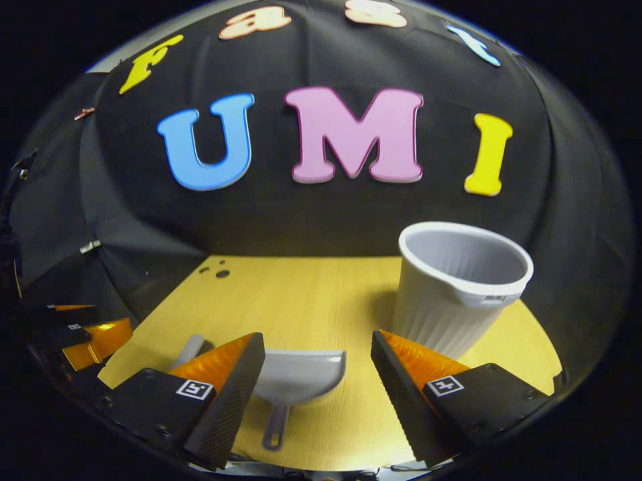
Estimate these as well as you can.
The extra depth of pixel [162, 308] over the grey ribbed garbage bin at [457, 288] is 25.0 centimeters.
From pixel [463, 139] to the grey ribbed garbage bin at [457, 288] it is 49.5 centimeters.
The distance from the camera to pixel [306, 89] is 38.9 centimeters.
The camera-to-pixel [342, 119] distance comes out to 43.3 centimeters.
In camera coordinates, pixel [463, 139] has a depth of 42.2 centimeters.
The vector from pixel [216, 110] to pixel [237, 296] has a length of 56.9 centimeters.
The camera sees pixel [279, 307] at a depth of 49.1 centimeters.
